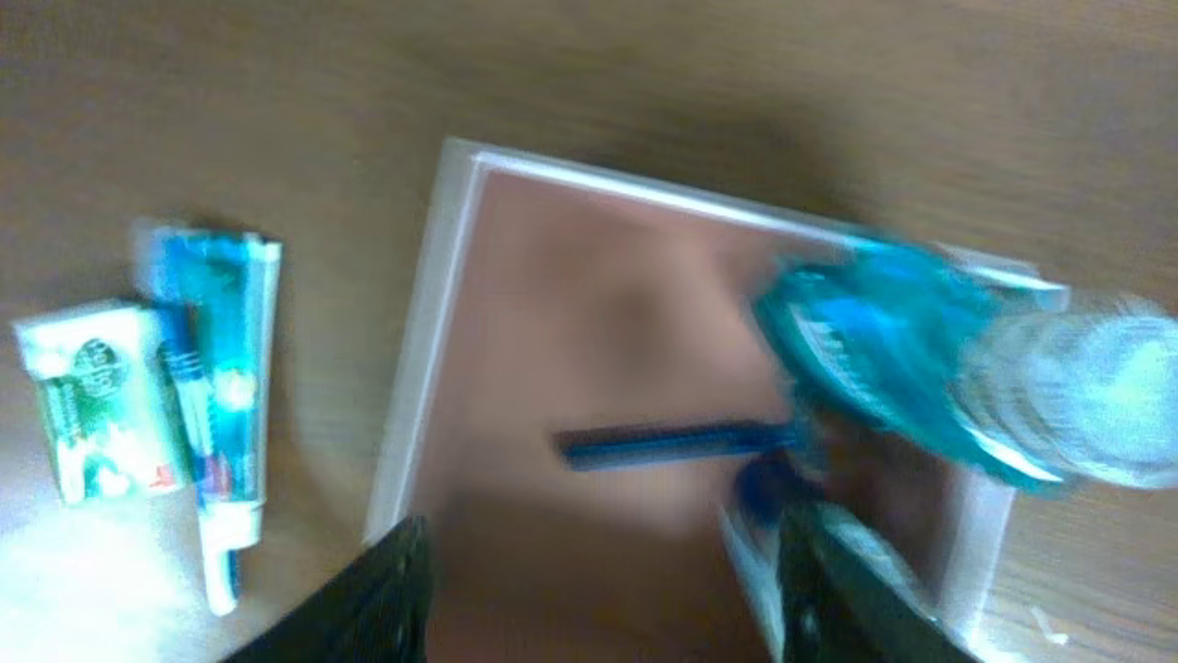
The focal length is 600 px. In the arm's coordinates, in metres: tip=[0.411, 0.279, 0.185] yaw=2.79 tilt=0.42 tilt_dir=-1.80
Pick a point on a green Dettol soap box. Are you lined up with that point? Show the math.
Green Dettol soap box: pixel (92, 347)
Where the gripper would land: (607, 398)
Error right in the image ≈ -0.239 m
Error up in the image ≈ 0.024 m
Image right, in the arm's axes = (cos(yaw), sin(yaw)) = (cos(2.79), sin(2.79)) = (-0.939, 0.344)
Image up, in the arm's axes = (-sin(yaw), cos(yaw)) = (-0.344, -0.939)
Move = error right × image right + error up × image up = -0.239 × (-0.939, 0.344) + 0.024 × (-0.344, -0.939) = (0.216, -0.105) m
Target = tip + move = (0.411, 0.279) + (0.216, -0.105) = (0.627, 0.174) m
Distance to move = √(0.216² + (-0.105)²) = 0.240 m
Lined up (within 0.02 m)? 0.240 ≥ 0.02, so no
